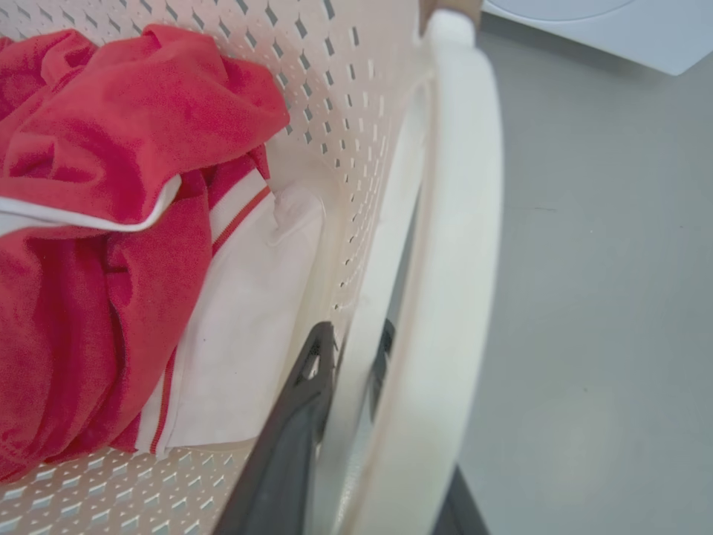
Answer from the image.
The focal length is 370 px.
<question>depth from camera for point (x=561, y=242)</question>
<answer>20.4 cm</answer>
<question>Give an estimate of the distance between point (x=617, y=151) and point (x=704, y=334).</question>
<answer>11.5 cm</answer>
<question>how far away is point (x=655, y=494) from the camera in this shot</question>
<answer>19.3 cm</answer>
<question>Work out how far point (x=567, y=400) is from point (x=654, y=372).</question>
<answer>5.3 cm</answer>
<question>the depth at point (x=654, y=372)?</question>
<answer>19.9 cm</answer>
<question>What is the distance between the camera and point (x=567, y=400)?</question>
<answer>19.6 cm</answer>
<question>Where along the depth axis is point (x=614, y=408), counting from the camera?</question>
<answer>19.7 cm</answer>
